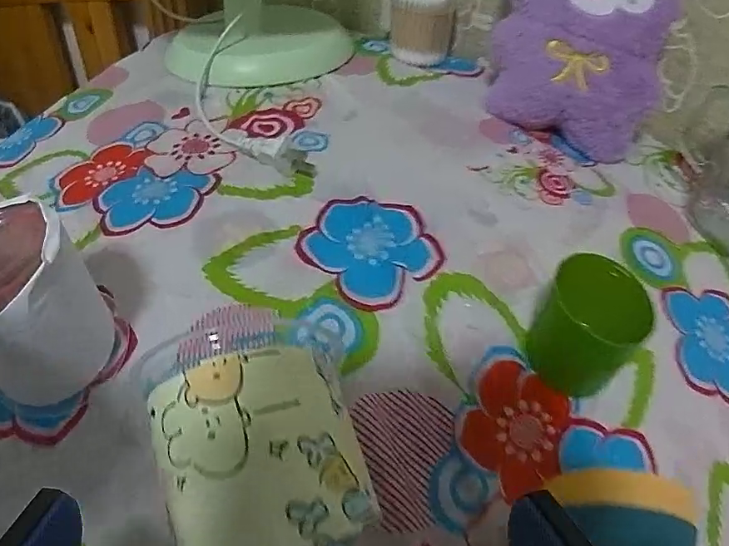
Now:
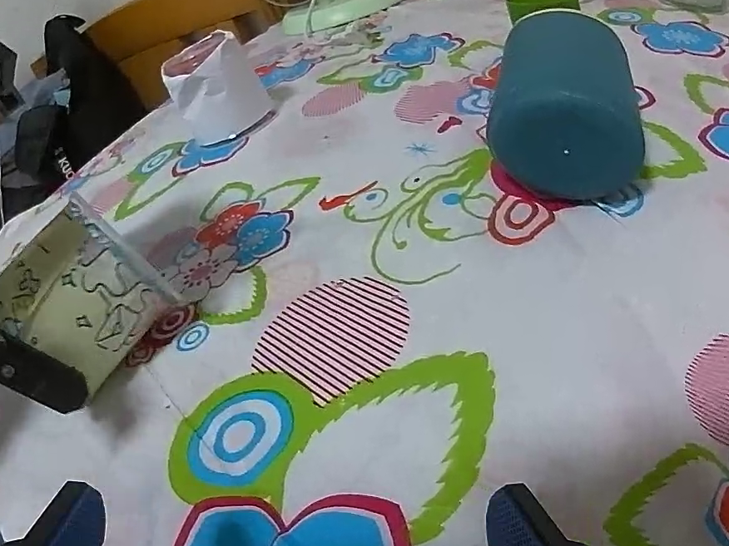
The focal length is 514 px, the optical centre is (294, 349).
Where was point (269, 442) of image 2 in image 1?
out of view
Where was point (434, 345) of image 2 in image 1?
out of view
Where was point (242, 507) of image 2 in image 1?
out of view
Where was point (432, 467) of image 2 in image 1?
out of view
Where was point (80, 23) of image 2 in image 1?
out of view
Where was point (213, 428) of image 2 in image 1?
out of view
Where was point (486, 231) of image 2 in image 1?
out of view
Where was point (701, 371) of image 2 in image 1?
out of view
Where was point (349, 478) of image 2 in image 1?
out of view
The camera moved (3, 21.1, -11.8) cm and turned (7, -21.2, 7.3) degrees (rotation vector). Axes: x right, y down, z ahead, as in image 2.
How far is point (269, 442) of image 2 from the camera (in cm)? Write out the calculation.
In image 1: out of view, so can't triangulate
Depth by eye ≈ 16.5 cm
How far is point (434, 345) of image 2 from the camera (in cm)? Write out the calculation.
In image 1: out of view, so can't triangulate
Depth by eye ≈ 16.5 cm
